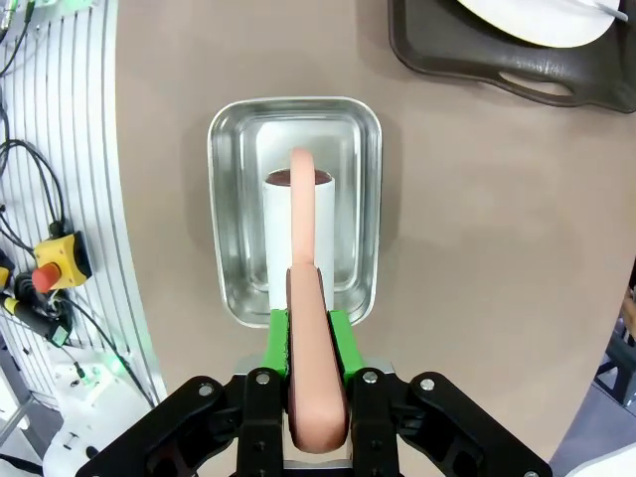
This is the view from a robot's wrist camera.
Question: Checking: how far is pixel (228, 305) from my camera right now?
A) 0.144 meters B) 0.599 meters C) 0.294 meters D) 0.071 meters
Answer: C

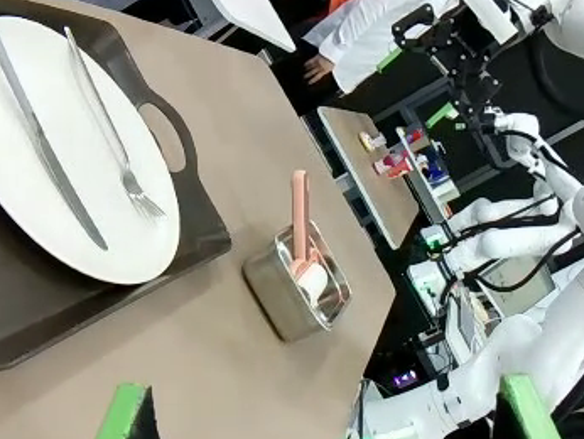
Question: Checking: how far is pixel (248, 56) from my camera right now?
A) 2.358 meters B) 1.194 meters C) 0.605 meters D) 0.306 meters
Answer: B

